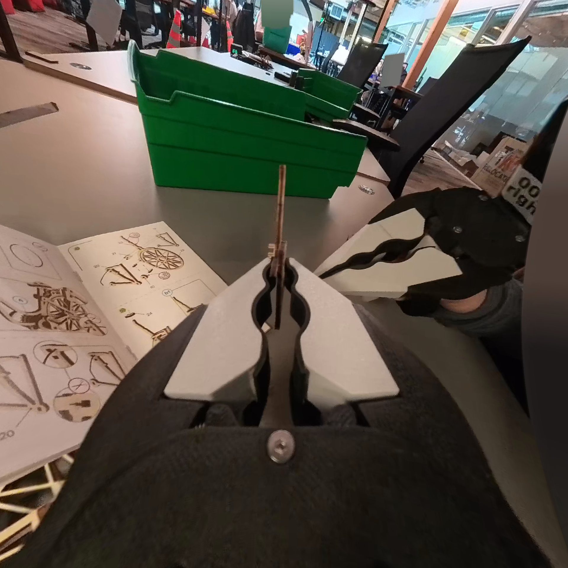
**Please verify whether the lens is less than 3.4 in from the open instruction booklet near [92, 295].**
Nope.

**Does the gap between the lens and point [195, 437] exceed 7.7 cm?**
Nope.

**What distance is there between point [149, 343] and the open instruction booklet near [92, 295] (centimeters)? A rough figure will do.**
6

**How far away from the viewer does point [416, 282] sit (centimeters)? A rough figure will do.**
16

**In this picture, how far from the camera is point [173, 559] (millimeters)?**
37

